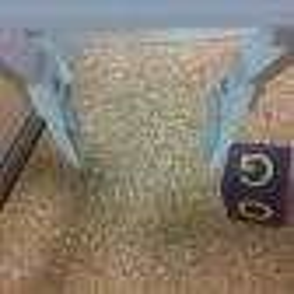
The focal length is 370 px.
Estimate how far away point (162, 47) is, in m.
0.344
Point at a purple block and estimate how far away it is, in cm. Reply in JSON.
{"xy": [253, 183], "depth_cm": 20.2}
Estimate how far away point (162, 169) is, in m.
0.264
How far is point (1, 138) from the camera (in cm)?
31.2
